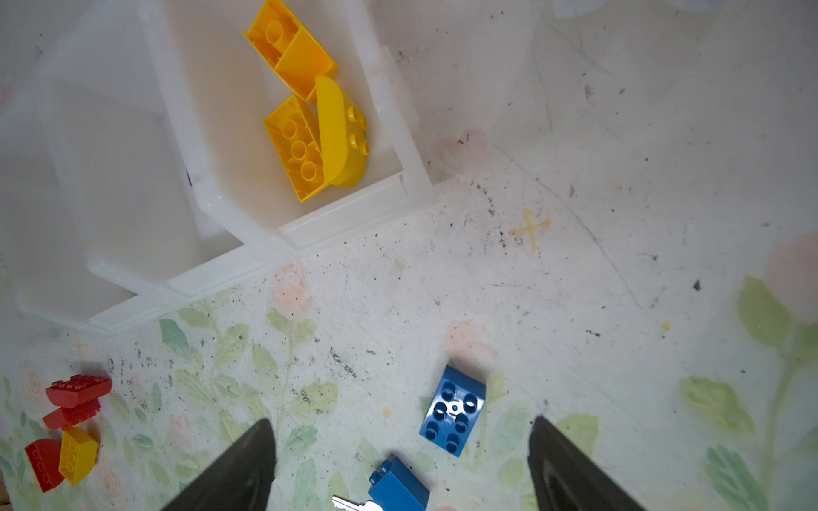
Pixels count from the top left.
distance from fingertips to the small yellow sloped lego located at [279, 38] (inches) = 8.8
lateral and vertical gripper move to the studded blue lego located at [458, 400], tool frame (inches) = 1.5 to the right / 3.0 down
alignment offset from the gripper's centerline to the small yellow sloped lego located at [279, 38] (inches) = 3.2 to the left / 5.1 up
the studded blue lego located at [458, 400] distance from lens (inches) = 7.8
